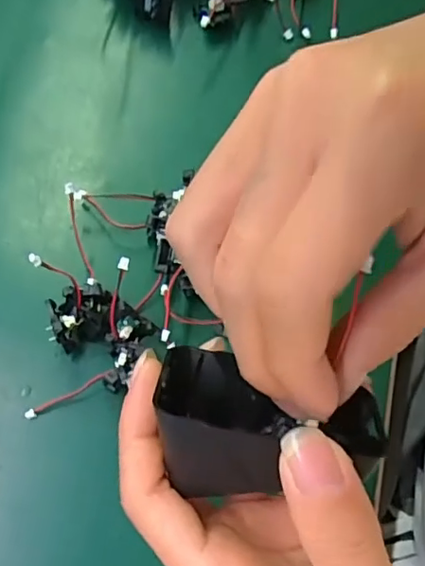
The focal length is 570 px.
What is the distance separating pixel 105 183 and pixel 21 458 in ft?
0.52

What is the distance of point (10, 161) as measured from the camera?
12.95 inches

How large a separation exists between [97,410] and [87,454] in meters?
0.02

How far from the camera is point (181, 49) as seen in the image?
389 mm

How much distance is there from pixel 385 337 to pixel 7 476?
18.9cm

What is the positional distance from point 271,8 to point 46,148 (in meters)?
0.16

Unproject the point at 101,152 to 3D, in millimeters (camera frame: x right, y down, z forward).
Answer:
(-64, -70, 333)

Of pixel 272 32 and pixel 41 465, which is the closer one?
pixel 41 465

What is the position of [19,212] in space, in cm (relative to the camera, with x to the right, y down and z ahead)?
(-10.9, -3.7, 31.8)

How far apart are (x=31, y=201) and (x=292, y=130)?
8.30 inches

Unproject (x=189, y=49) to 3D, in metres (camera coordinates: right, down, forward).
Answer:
(-0.018, -0.142, 0.390)

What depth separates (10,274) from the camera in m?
0.30

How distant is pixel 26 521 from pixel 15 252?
0.14 metres

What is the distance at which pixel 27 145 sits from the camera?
1.098 feet

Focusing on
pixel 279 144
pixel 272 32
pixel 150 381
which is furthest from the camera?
pixel 272 32

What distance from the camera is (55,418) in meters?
0.27

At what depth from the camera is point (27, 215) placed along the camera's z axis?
0.32 metres

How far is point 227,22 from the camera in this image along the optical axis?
1.253 ft

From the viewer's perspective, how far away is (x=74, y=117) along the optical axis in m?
0.34

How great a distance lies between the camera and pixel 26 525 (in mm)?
248

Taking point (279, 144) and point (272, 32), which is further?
point (272, 32)

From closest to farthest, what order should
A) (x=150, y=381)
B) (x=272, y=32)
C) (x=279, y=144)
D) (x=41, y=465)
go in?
(x=279, y=144) < (x=150, y=381) < (x=41, y=465) < (x=272, y=32)
